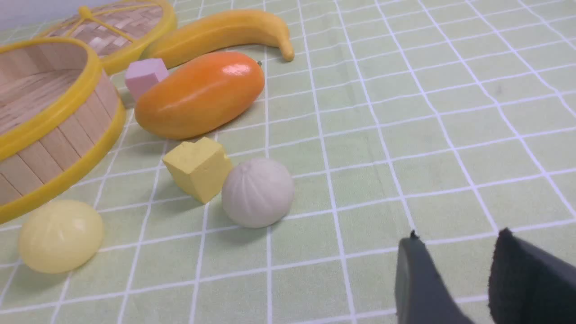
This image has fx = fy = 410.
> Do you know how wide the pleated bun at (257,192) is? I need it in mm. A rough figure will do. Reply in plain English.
50 millimeters
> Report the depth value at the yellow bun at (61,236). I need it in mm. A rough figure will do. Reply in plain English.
It's 276 millimeters away.
